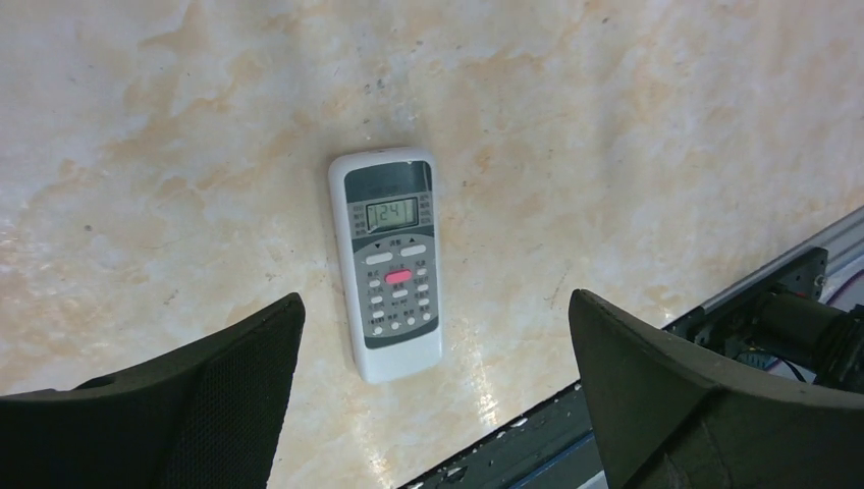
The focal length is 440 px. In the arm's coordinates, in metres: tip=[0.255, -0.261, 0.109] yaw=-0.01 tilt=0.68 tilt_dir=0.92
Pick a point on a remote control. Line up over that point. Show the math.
Remote control: pixel (382, 194)
Where the gripper would land: (366, 233)
Offset right in the picture: about 0.010 m
Offset up in the picture: about 0.019 m
Picture right, in the arm's axes = (cos(yaw), sin(yaw)) = (cos(-0.01), sin(-0.01)) = (1.000, -0.010)
Picture up, in the arm's axes = (-sin(yaw), cos(yaw)) = (0.010, 1.000)
Move = offset right * picture right + offset up * picture up = 0.010 * (1.000, -0.010) + 0.019 * (0.010, 1.000) = (0.010, 0.019) m
New position = tip + move = (0.255, -0.261) + (0.010, 0.019) = (0.265, -0.242) m
Distance to move = sqrt(0.010^2 + 0.019^2) = 0.021 m
Already lined up (within 0.02 m)? 0.021 >= 0.02, so no
